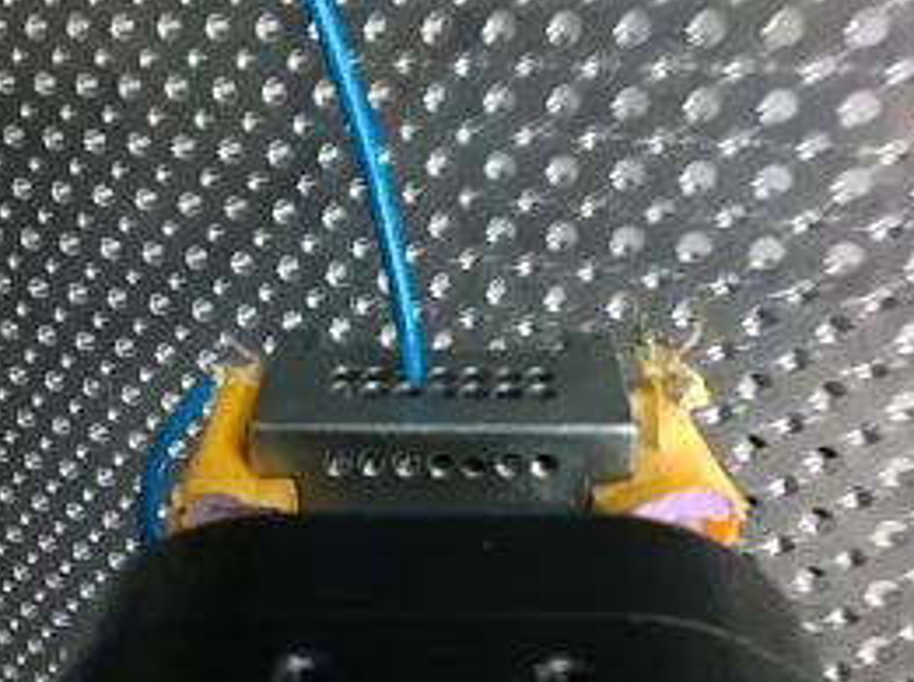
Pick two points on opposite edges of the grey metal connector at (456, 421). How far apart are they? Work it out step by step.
Physical span ≈ 4.3 cm
Edge pixels: (253, 421), (632, 421)
Span in pixels = 632 − 253 = 379 px
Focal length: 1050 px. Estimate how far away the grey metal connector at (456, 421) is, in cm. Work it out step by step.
Distance = focal length × physical span ÷ span in pixels = 1050 × 4.3 ÷ 379 = 11.9 cm
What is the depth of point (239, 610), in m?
0.08
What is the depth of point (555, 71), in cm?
32.2
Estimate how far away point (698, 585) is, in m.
0.09
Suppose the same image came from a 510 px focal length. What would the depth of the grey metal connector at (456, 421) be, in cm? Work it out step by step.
Distance = focal length × physical span ÷ span in pixels = 510 × 4.3 ÷ 379 = 5.8 cm
